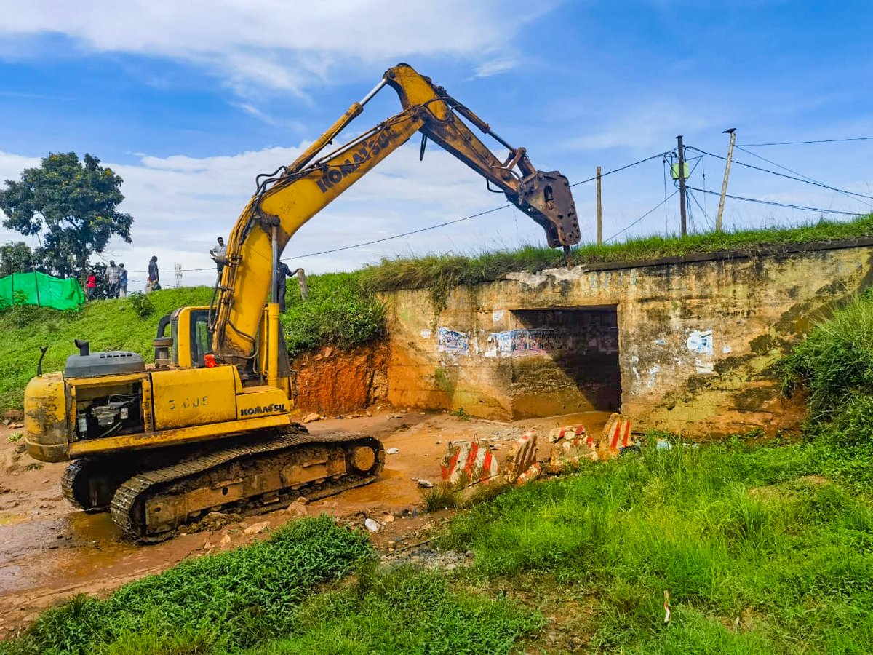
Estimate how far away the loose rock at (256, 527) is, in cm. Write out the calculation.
Edges: (243, 531), (270, 524)
True size ~ 30.2 cm
Apparent size = sqrt((270 - 243)**2 + (531 - 524)**2) = 28 px
Focal length ~ 590 px
Distance from the camera = focal length * true size / apparent size = 590 * 30.2 / 28 = 636.4 cm
